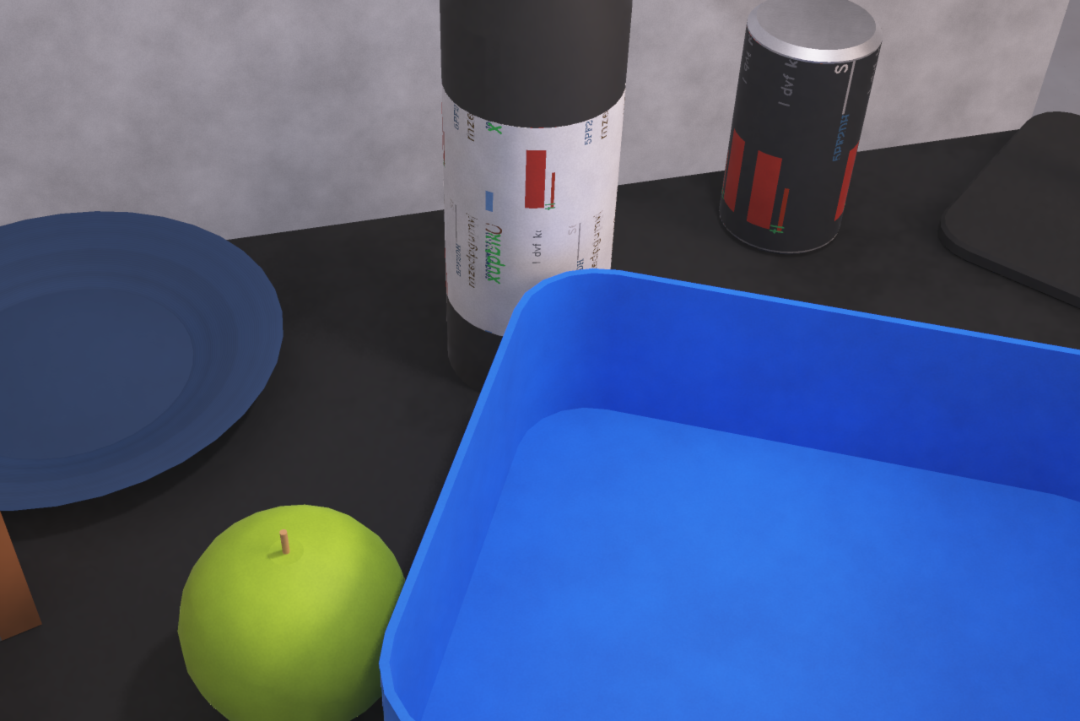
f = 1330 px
> Where along the depth axis is the can at <797, 121>, counting from the camera?
approximately 649 millimeters
> what is distance of the point at <111, 691> to the camera
approximately 499 millimeters
> which of the point at <979, 369> and the point at <1066, 137> does the camera see from farther away
the point at <1066, 137>
> For my depth test, please say which of the point at <427, 712> and the point at <877, 515> is the farther object.
the point at <877, 515>
> From the camera's point of view, which is nearer: the point at <824, 625> or the point at <581, 413>?
the point at <824, 625>
> Tell me the distance between the can at <797, 121> and the point at <979, 369>.
approximately 167 millimeters
